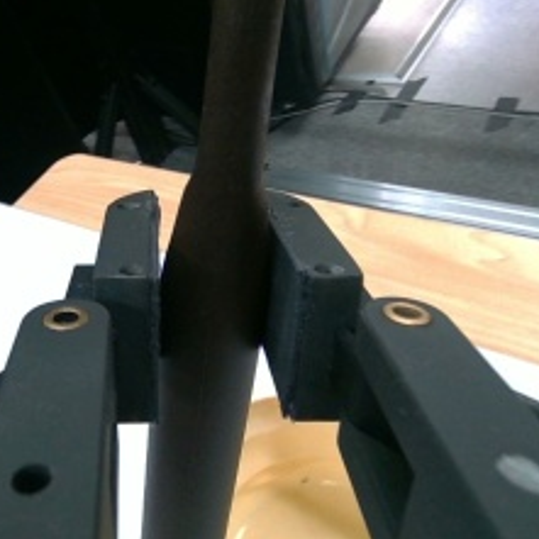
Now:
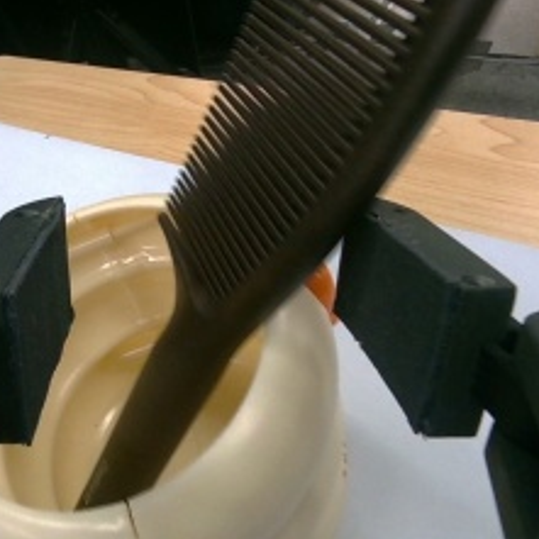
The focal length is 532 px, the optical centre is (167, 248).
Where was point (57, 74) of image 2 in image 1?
[133, 176]
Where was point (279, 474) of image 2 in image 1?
out of view
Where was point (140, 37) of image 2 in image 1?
[176, 99]
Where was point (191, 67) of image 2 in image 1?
hidden
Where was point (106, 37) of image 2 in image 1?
[143, 99]
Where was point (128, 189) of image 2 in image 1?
hidden
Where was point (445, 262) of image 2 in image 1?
on the gripper
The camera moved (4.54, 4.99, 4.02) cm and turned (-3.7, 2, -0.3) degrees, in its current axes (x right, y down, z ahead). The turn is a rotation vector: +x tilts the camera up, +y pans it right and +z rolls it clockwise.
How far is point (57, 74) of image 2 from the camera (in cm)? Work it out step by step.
In image 1: (133, 176)
Lens distortion: small
Without the rotation = (133, 176) rotated by (3.7, -2, 0.3) degrees = (114, 140)
Shift in y = 140 - 74 = 66 px
Pixels from centre = 140 - 248 = -108 px
Depth = (focal length * move down - pixels from centre * move ahead) / shift = (532 * 4.99 - (-108) * 4.02) / 66 = (2654.68 - (-434.16)) / 66 = 3088.84 / 66 = 46.8 cm
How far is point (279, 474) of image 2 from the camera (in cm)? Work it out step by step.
In image 1: out of view, so can't triangulate
Depth ≈ 10.3 cm
